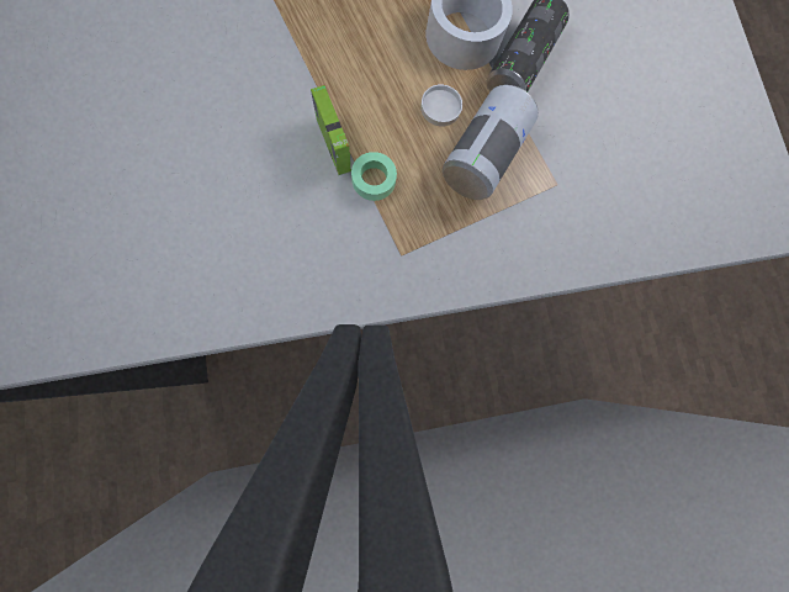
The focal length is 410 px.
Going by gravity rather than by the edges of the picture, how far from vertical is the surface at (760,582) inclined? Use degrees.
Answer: 0 degrees
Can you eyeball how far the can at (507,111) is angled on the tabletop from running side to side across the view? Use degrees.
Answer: 59 degrees
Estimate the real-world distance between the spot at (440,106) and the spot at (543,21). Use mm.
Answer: 154 millimeters
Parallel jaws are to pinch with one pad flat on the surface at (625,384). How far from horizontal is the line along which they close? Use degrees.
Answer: 90 degrees
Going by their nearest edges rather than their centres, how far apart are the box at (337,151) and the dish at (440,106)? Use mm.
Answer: 113 millimeters
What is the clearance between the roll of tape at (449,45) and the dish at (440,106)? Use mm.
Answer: 36 millimeters
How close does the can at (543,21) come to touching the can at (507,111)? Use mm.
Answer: 17 millimeters
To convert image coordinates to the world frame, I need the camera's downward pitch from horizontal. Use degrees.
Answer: 79 degrees
